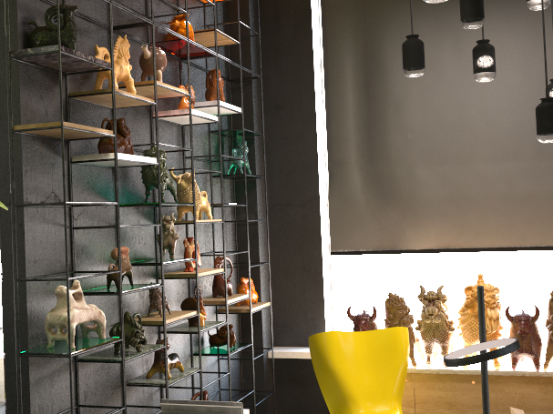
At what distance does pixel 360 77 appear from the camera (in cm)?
649

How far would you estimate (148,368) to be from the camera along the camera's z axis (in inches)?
189

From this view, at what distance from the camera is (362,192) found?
21.2 feet

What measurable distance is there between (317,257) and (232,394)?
1.29m

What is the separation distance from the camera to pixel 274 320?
667 centimetres

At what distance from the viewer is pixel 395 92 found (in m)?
6.37

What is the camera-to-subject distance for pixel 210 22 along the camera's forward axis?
240 inches

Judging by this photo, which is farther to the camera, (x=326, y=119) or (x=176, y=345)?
(x=326, y=119)

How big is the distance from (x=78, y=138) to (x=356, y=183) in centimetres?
295

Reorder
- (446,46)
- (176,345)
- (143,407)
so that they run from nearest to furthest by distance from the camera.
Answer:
(143,407)
(176,345)
(446,46)

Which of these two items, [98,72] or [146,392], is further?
[146,392]

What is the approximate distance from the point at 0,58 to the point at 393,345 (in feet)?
9.74

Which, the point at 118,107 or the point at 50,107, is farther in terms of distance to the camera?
the point at 118,107

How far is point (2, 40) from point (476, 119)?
3794 mm

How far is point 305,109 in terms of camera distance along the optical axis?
6.60 metres

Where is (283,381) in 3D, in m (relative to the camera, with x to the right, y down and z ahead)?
(0.06, 1.43, 6.64)

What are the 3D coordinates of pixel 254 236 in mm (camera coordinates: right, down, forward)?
(-176, 231, 6407)

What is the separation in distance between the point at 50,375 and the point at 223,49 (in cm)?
333

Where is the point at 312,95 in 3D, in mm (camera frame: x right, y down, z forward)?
(293, -913, 6579)

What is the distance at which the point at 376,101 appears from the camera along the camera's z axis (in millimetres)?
6414

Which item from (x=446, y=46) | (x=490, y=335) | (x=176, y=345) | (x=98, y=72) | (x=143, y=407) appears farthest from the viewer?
(x=446, y=46)

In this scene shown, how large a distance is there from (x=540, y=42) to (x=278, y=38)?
2028 millimetres

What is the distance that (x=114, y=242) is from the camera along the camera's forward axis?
14.7ft
